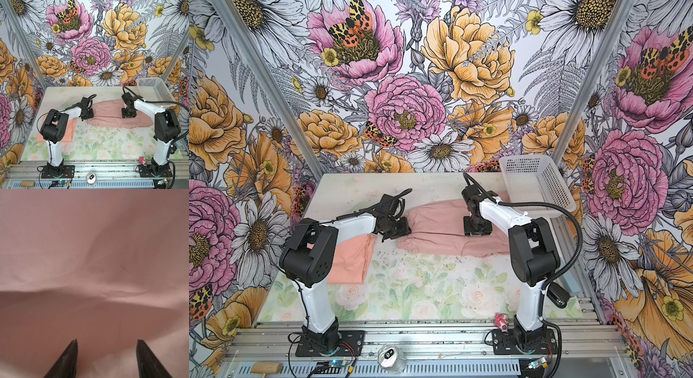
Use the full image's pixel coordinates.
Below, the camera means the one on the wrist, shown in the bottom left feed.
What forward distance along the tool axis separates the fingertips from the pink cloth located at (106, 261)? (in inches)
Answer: 2.3 in
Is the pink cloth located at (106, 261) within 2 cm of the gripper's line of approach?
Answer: no
